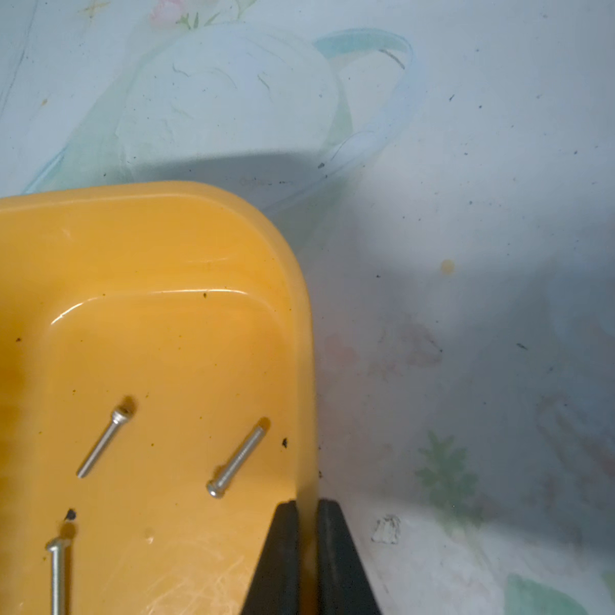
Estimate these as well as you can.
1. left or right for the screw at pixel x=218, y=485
left
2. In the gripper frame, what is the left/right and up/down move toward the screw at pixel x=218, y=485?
left: 3.5 cm; down: 3.5 cm
